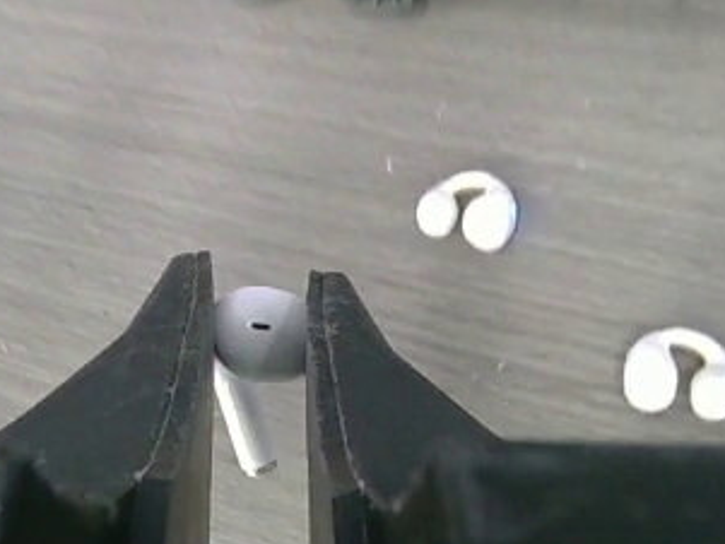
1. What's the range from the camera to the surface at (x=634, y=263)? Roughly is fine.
26 centimetres
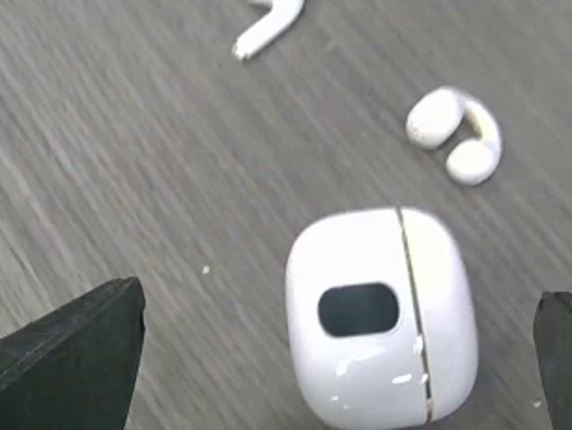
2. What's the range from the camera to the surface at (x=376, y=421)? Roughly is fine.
16 centimetres
